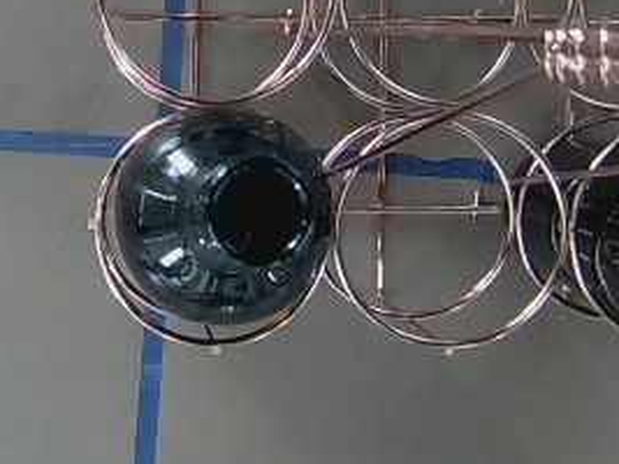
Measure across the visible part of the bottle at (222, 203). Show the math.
Physical size ~ 6.9 cm
Endpoints: (222, 107), (222, 323)
Size in pixels = 323 - 107 = 216 px
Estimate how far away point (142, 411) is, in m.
0.506
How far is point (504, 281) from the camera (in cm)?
50.2
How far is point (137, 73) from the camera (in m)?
0.480
